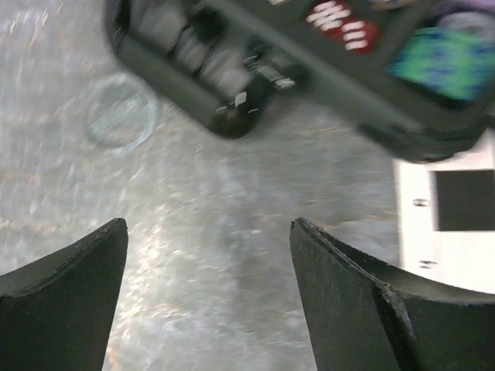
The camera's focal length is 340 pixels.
1. I'm wondering whether the red die at pixel (357,36) is less wide than 0.86 cm.
no
2. Find the depth of the red die at pixel (357,36). Give it in centimetres. Number only.
17.5
3. What's the distance to the poker chip at pixel (476,23) from the camera position (centimetres)? Number only.
15.5
